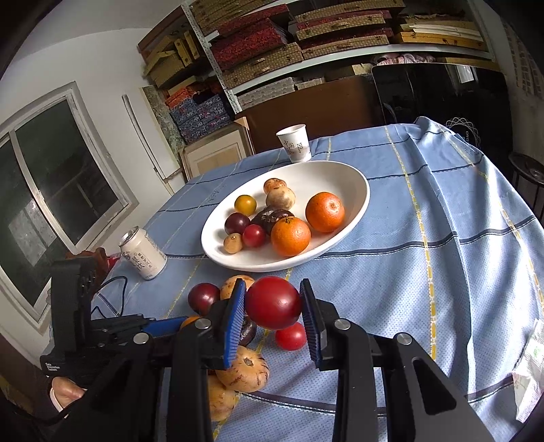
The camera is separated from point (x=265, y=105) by 46.1 in.
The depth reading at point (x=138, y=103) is 45.1 in.
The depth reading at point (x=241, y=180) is 21.3 in.
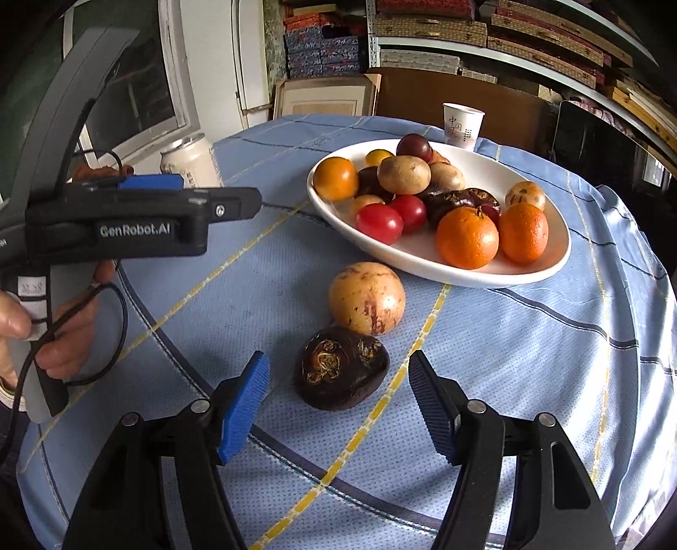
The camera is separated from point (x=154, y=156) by 35.4 in.
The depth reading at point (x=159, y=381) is 5.2 in.
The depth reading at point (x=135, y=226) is 2.7 in.
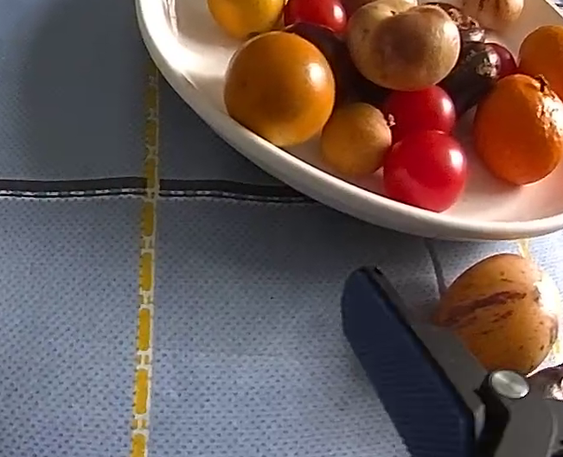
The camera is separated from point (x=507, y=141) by 8.0 in.
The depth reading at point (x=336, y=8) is 9.1 in.
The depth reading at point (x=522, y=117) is 7.8 in.
